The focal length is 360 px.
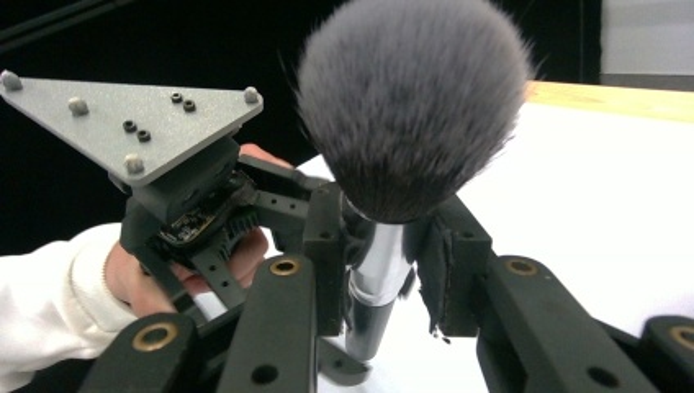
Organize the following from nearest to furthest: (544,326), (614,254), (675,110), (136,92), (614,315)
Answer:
1. (544,326)
2. (136,92)
3. (614,315)
4. (614,254)
5. (675,110)

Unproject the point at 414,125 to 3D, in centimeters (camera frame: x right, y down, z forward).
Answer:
(1.2, -1.2, 6.1)

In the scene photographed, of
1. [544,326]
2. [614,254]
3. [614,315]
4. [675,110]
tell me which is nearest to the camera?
[544,326]

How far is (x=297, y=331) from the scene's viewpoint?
0.056 meters

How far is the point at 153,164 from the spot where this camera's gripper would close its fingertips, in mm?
75

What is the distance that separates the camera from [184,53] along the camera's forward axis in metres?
0.938

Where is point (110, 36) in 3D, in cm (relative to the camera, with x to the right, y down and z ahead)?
(-57.3, -39.2, 86.0)

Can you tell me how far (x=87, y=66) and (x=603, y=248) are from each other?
1.069 meters

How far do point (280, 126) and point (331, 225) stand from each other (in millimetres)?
1088

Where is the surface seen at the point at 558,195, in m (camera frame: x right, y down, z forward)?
(0.179, -0.001, 0.296)

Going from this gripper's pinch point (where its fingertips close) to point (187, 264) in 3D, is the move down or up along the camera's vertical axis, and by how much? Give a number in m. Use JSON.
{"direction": "down", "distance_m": 0.023}

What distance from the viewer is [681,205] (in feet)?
0.794

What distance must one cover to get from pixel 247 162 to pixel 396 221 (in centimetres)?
11.2

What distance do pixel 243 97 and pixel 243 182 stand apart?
4.5 cm

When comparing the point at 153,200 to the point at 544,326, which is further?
the point at 153,200

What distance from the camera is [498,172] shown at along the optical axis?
354mm

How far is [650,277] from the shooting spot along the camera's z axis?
8.31 inches

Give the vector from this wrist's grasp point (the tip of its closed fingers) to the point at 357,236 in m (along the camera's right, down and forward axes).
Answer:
(-0.006, 0.001, -0.025)

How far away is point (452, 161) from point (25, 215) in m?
1.165

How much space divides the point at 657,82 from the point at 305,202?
1.825 metres

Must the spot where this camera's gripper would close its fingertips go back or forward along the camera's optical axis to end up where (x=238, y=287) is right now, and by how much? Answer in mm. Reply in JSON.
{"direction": "forward", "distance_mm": 46}

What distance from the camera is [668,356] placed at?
0.176 ft

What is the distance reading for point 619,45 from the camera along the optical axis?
143.9cm

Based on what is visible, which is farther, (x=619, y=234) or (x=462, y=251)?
(x=619, y=234)

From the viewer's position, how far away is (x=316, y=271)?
3.07 inches

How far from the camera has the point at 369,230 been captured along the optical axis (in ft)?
0.276

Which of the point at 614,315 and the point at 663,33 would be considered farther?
the point at 663,33
